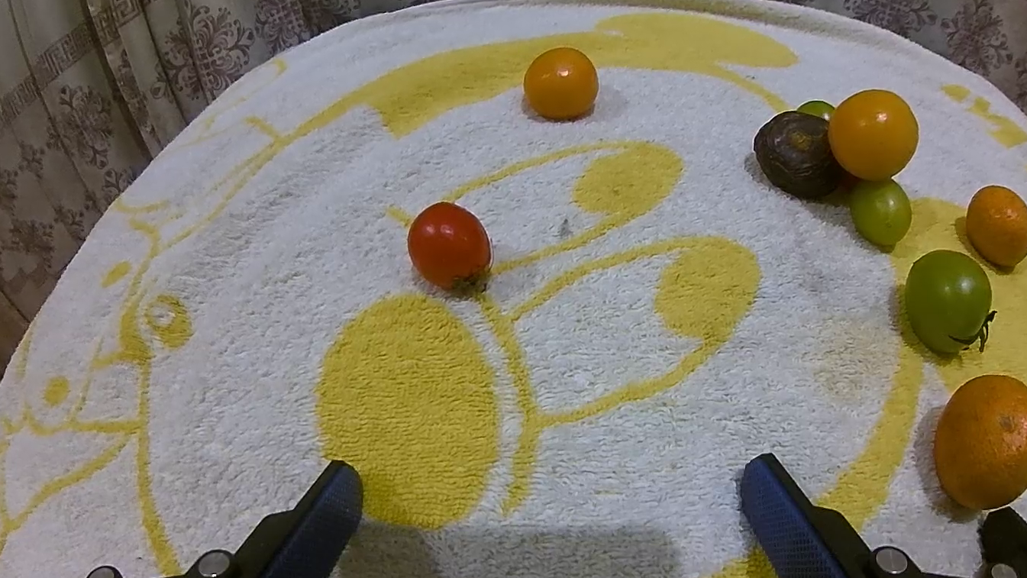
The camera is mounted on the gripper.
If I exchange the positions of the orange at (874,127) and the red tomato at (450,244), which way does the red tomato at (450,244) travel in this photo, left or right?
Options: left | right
right
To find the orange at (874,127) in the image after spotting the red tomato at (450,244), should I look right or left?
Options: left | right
right
